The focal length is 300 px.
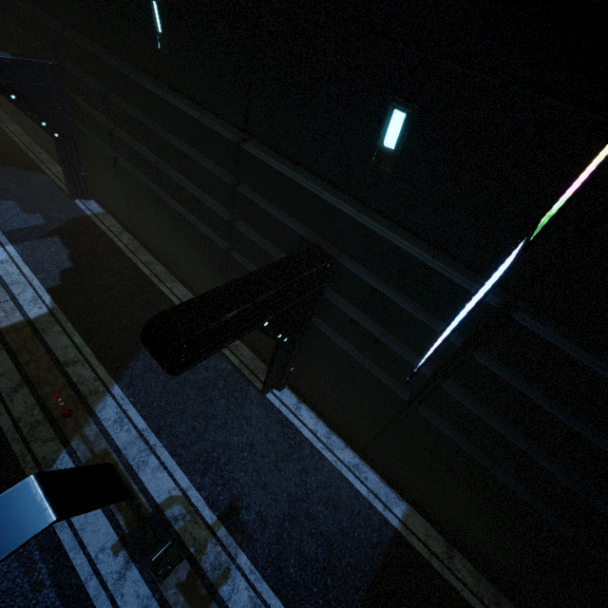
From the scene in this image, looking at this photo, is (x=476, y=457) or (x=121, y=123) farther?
(x=121, y=123)

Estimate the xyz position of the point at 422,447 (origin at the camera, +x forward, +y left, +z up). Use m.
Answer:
(6.91, -2.69, -3.27)

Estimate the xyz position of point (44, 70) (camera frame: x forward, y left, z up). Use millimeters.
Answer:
(10016, 8560, 7684)

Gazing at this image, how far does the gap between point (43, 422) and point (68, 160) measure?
10.4 meters

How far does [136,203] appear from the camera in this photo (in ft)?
37.0

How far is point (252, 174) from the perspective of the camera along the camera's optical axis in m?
6.55

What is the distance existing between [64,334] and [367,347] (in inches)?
335

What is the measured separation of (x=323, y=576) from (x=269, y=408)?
3.83m

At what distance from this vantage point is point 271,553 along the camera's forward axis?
6438 millimetres

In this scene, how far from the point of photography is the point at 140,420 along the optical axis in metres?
7.62

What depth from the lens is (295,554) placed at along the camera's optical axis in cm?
653

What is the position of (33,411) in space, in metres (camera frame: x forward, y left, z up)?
(7.19, 6.39, -2.55)

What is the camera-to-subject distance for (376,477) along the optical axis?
8086mm

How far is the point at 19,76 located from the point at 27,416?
34.6 ft

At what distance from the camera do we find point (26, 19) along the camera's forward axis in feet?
34.4

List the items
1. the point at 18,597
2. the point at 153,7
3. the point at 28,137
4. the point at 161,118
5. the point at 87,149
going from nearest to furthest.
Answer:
the point at 18,597 < the point at 153,7 < the point at 161,118 < the point at 87,149 < the point at 28,137

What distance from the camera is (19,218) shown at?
37.9 ft

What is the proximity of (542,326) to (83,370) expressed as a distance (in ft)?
33.3

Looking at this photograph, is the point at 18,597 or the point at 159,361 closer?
the point at 159,361

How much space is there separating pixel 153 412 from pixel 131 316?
11.3 feet

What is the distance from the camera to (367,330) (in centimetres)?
625

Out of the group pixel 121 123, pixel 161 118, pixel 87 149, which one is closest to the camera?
pixel 161 118

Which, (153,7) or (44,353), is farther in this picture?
(44,353)
